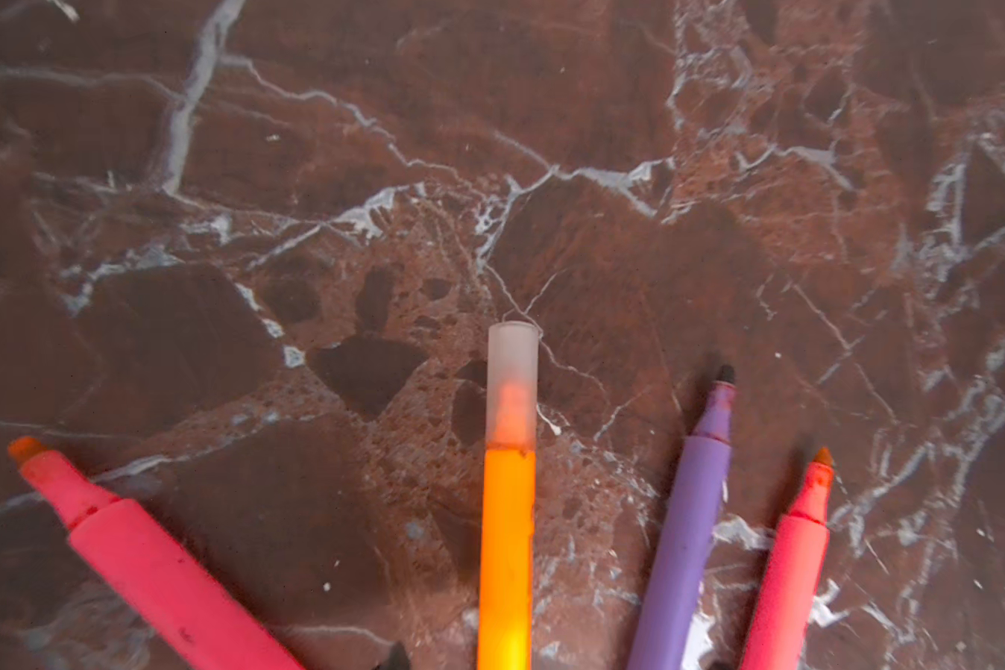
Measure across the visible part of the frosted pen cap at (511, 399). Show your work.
True span ≈ 3.5 cm
Edge pixels: (510, 447), (514, 322)
Span in pixels = √((514 - 510)² + (447 - 322)²) = 125 px
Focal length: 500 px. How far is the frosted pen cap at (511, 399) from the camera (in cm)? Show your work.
Distance from the camera = focal length · true span / span in pixels = 500 · 3.5 / 125 = 14.0 cm
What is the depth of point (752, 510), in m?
0.175
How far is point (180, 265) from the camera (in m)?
0.141
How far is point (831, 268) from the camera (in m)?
0.194
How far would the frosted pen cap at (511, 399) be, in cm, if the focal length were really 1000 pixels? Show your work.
Distance from the camera = focal length · true span / span in pixels = 1000 · 3.5 / 125 = 28.0 cm
